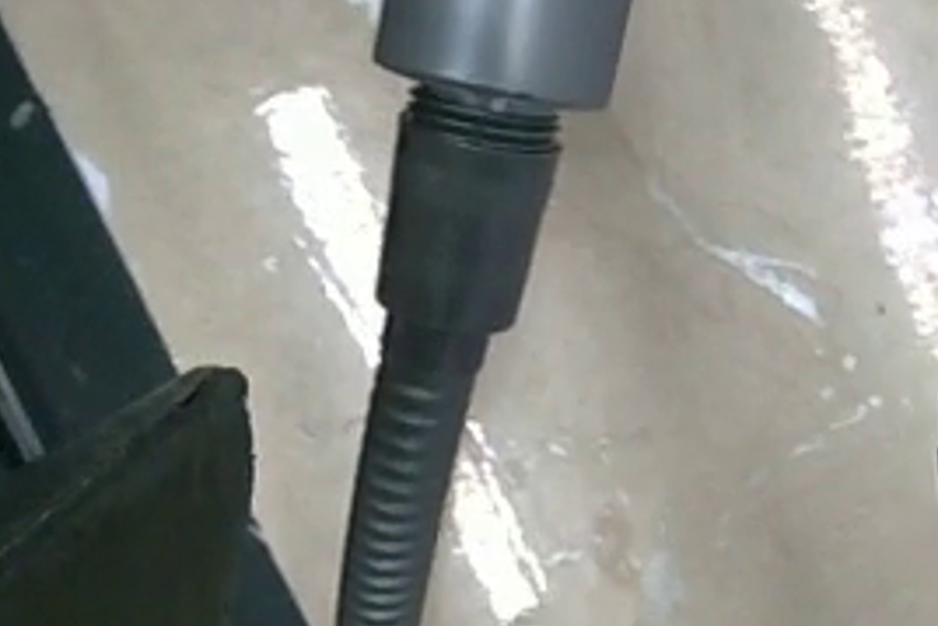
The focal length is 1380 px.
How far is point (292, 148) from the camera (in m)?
0.27
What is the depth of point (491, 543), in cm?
28.9
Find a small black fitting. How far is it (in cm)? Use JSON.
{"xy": [474, 176], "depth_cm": 17.1}
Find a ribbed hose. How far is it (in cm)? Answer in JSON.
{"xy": [425, 382], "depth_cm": 18.2}
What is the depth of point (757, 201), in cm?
27.7
